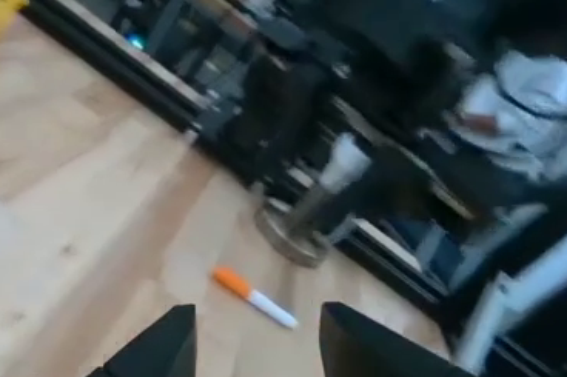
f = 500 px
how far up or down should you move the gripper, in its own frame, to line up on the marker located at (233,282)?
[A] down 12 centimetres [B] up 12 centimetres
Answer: A
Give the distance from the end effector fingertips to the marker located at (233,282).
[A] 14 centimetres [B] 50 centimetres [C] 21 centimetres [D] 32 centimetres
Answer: D
